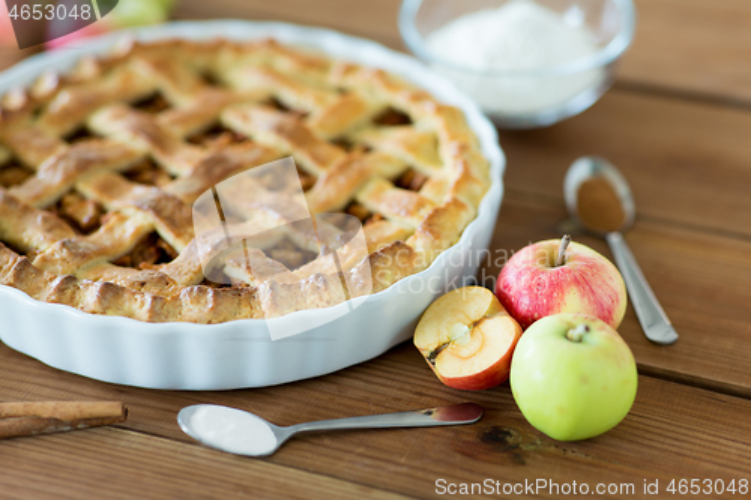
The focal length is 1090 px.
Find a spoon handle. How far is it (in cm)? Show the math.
Pixel: (400, 419)
Edge pixels: (287, 428), (481, 412)
Size in the image = √((481 − 287)² + (428 − 412)²) = 195 px
True size ≈ 9.1 cm
Distance = focal length × true size / size in the image = 1090 × 9.1 / 195 = 50.9 cm
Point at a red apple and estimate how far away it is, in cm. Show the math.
Pixel: (560, 283)
Edge pixels: (499, 278), (625, 289)
Size in the image = √((625 − 499)² + (289 − 278)²) = 126 px
True size ≈ 6.2 cm
Distance = focal length × true size / size in the image = 1090 × 6.2 / 126 = 53.6 cm
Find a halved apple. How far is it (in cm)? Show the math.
Pixel: (467, 338)
Edge pixels: (442, 296), (496, 385)
Size in the image = √((496 − 442)² + (385 − 296)²) = 104 px
True size ≈ 5.0 cm
Distance = focal length × true size / size in the image = 1090 × 5.0 / 104 = 52.4 cm
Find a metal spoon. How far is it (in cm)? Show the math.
Pixel: (274, 436)
Edge pixels: (183, 430), (481, 415)
Size in the image = √((481 − 183)² + (430 − 415)²) = 298 px
True size ≈ 13.6 cm
Distance = focal length × true size / size in the image = 1090 × 13.6 / 298 = 49.7 cm
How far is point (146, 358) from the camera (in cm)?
50.8
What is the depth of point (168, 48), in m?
0.690
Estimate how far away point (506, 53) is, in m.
0.698
